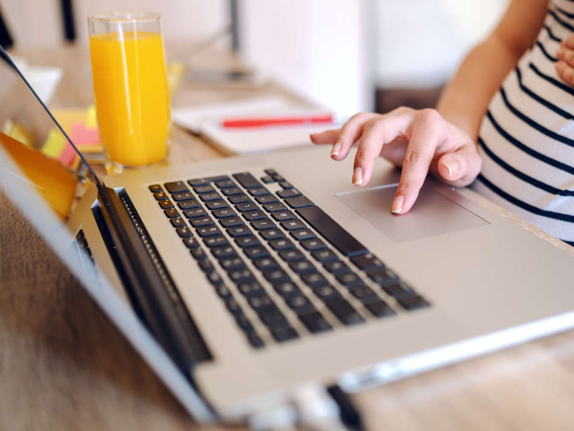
Which has the larger distance to the camera, the laptop keyboard or the drinking glass seen at column 130, row 88?
The drinking glass.
Check the length of the drinking glass seen at column 130, row 88. I need it in metres.
0.153 metres.
Is the drinking glass seen at column 130, row 88's width bigger than 0.18 metres?
No.
How far is the laptop hinge from me, looking through this camera, in metres?
0.600 metres.
